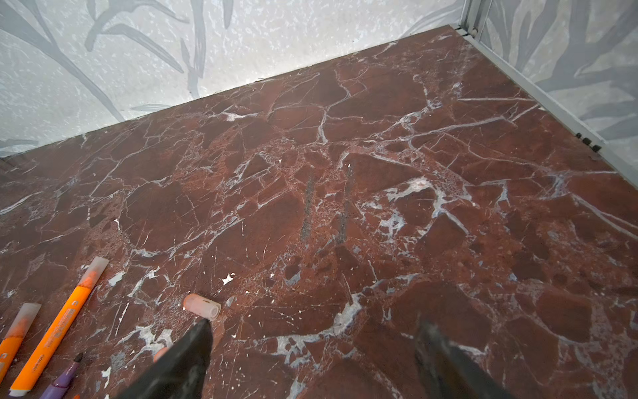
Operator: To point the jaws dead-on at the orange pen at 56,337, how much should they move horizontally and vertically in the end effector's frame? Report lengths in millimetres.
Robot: left: 278 millimeters and down: 149 millimeters
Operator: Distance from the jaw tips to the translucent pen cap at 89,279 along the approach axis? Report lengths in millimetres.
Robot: 150 millimeters
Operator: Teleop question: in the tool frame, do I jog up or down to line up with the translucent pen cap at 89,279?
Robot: down
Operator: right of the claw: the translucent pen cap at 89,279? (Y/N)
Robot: N
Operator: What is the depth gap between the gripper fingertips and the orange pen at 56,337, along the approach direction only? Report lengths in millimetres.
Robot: 99 millimeters
